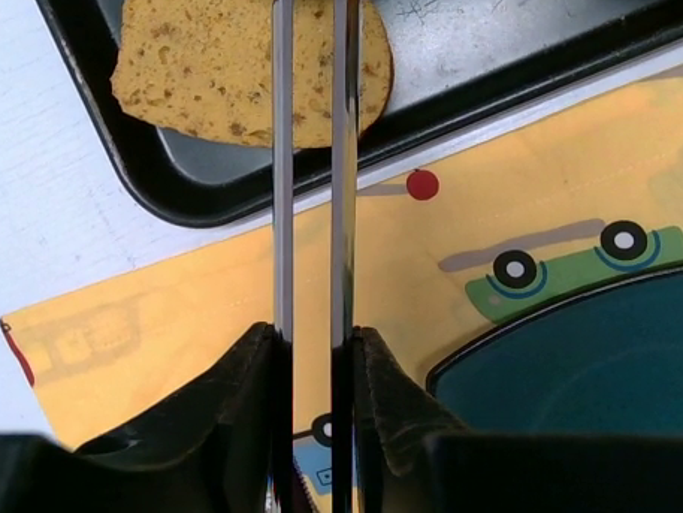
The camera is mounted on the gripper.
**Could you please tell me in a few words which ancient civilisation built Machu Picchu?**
The Inca civilisation

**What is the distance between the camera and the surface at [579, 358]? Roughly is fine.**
25 cm

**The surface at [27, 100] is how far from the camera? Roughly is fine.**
28 cm

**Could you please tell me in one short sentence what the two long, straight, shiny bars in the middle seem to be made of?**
They seem to be made of metal.

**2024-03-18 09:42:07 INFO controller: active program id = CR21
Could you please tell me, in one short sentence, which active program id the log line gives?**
The active program id is CR21.

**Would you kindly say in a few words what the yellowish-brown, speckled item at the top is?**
A slice of bread

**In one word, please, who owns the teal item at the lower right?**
Unknown

